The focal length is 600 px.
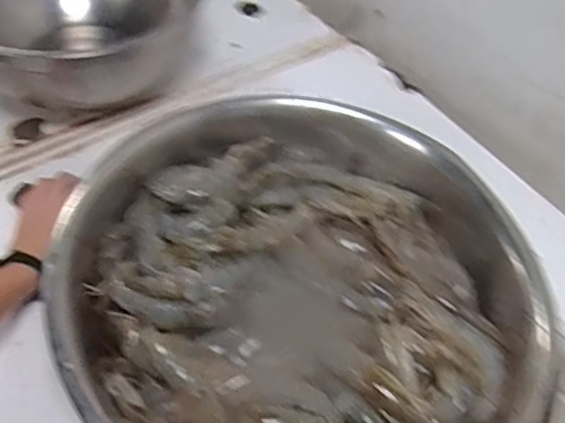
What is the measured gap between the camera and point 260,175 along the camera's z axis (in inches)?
21.29

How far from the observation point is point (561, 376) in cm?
42.7

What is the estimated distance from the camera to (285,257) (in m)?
0.471

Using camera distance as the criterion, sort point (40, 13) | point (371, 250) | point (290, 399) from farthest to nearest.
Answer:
point (40, 13) → point (371, 250) → point (290, 399)

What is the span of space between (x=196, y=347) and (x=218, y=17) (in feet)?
2.037

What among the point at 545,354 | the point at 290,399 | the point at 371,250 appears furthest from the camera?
the point at 371,250

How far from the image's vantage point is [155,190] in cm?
52.9

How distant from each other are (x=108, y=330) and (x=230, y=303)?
9.7 cm

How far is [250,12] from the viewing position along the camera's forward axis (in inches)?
35.92

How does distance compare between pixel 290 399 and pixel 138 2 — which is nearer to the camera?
pixel 290 399

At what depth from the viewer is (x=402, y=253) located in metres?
0.514

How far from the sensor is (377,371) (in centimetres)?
41.6

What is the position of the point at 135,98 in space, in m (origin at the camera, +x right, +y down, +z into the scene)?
(-0.184, -0.140, 0.724)

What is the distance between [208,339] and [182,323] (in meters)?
0.025

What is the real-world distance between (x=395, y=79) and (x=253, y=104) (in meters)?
0.337

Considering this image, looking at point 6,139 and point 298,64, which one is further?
point 298,64

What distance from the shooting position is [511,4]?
2.696 ft

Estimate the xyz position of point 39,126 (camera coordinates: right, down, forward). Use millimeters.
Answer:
(-303, -105, 710)

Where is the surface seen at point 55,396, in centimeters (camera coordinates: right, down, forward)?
(-19.9, 16.1, 50.0)

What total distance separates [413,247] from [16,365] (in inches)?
14.47

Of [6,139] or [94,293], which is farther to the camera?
[6,139]

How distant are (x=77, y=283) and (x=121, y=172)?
108mm

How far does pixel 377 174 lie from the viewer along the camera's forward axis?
59.4cm
